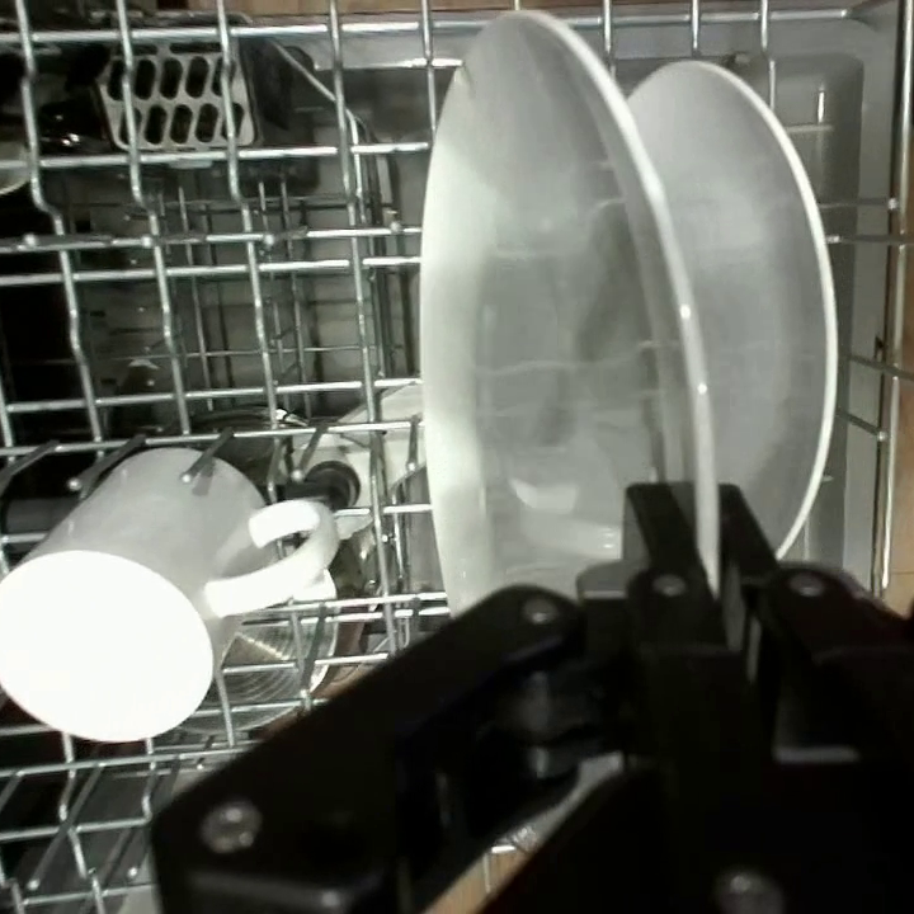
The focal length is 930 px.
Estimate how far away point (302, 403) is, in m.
0.473
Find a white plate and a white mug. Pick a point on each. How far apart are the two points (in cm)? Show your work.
White plate: at (716, 141), depth ~ 31.7 cm
White mug: at (113, 613), depth ~ 32.6 cm
Difference in the image plane ~ 26.5 cm
Depth difference = 32.6 - 31.7 = 0.9 cm
Straight-line distance = sqrt(difference in the image plane**2 + depth difference**2) = sqrt(26.5**2 + 0.9**2) = 26.5 cm
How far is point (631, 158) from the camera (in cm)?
15.8
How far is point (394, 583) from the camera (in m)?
0.488
